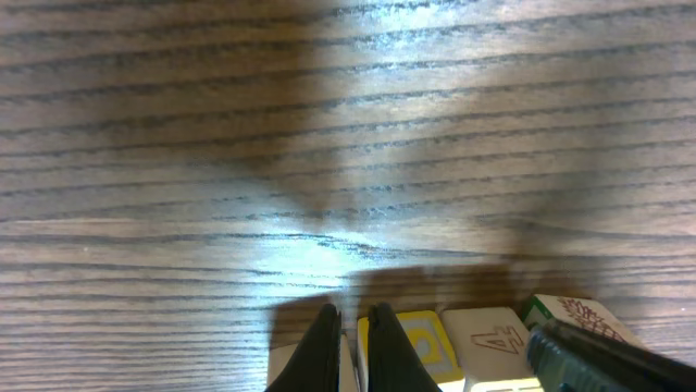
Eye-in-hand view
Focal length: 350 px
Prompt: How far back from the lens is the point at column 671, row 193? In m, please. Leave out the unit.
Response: 0.122

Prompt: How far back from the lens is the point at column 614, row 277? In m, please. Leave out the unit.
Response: 0.137

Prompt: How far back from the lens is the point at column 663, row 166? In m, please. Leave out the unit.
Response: 0.116

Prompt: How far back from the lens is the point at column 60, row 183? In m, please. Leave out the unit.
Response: 0.093

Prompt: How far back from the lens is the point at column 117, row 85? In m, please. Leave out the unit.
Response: 0.084

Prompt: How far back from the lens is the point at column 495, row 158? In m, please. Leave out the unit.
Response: 0.106

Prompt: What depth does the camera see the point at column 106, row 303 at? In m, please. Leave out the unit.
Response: 0.112

